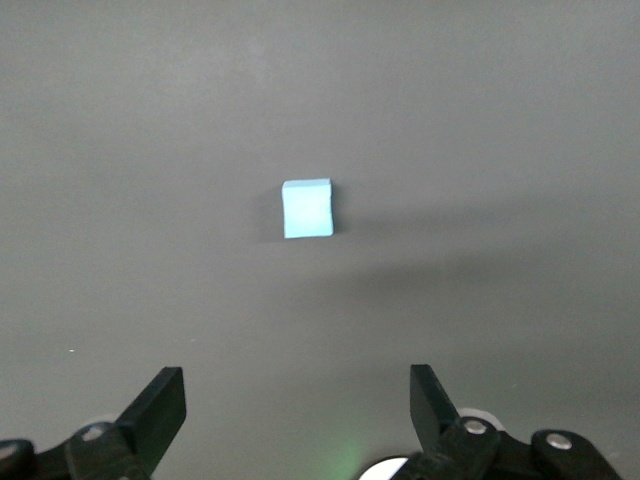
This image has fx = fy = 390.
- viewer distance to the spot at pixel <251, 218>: 21.0 inches
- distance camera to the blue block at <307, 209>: 18.2 inches
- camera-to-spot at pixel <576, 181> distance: 20.4 inches
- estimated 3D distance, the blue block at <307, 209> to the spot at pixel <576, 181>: 14.5 inches
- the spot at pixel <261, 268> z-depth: 21.8 inches
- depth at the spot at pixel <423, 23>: 18.3 inches
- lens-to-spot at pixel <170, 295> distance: 22.2 inches
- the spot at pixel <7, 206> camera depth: 20.7 inches
